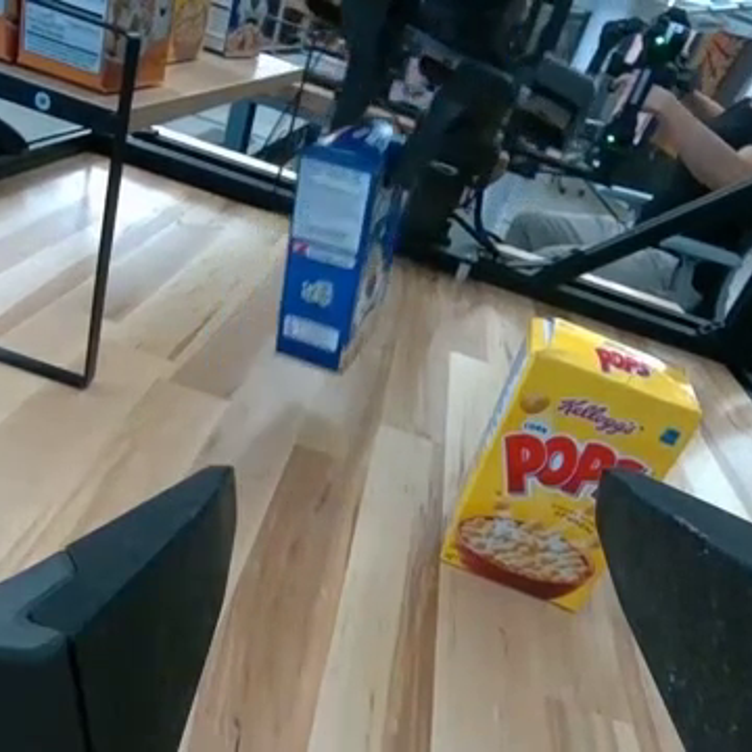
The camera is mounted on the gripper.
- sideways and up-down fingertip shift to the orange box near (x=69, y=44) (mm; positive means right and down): (-142, -95)
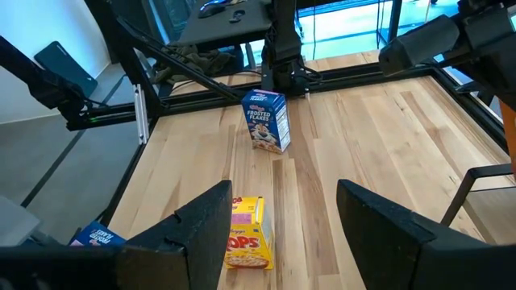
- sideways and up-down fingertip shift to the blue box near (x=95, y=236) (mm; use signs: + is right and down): (-220, +164)
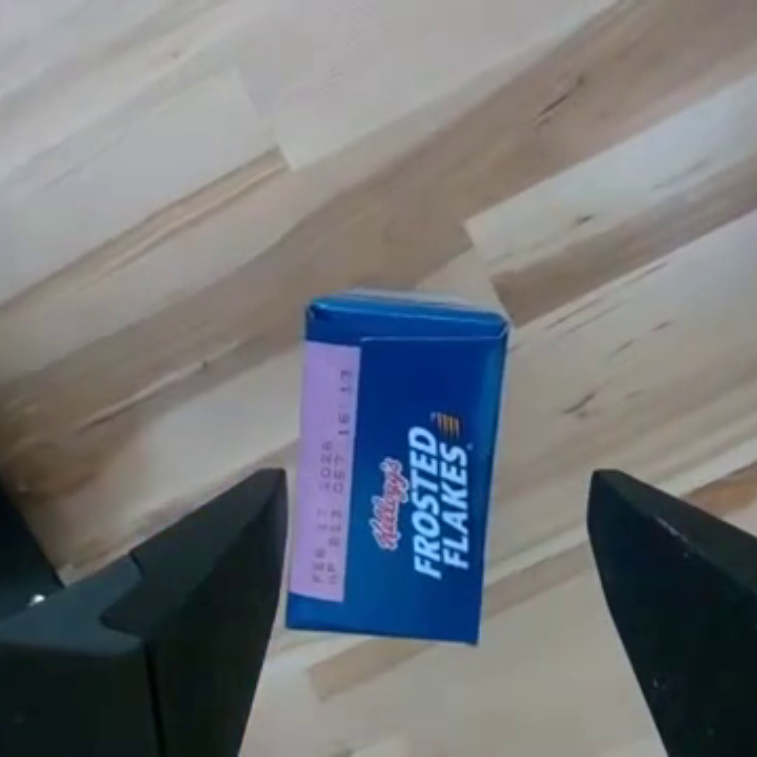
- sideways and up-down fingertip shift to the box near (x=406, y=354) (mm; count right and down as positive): (-6, -13)
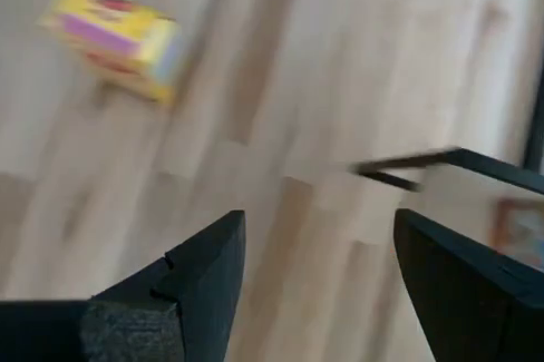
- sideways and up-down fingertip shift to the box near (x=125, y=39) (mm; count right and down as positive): (-122, -48)
